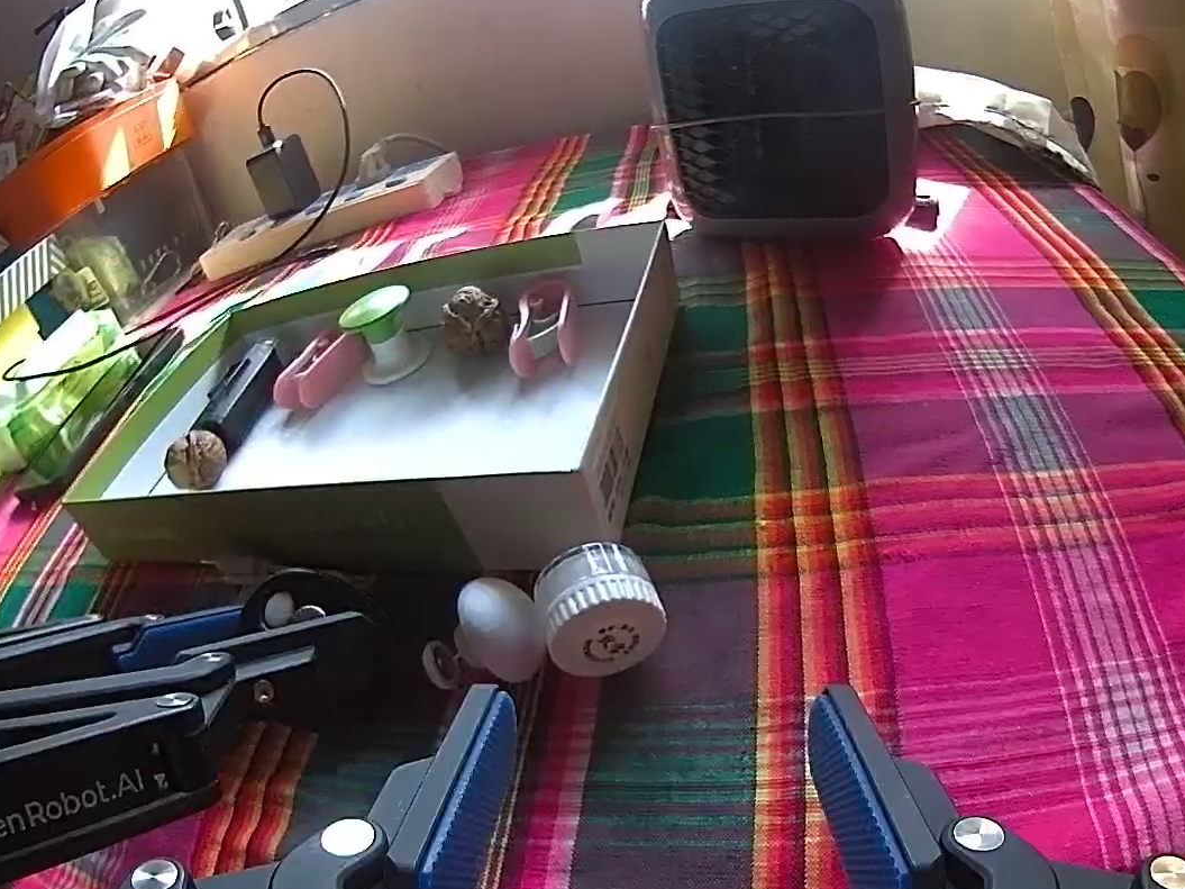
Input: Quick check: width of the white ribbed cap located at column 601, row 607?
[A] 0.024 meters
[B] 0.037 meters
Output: A
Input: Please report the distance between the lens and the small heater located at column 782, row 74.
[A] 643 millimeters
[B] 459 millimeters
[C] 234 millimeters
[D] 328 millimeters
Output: C
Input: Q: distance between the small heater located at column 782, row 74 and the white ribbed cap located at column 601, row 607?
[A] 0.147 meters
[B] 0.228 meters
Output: B
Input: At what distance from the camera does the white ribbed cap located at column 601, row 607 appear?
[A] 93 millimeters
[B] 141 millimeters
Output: B
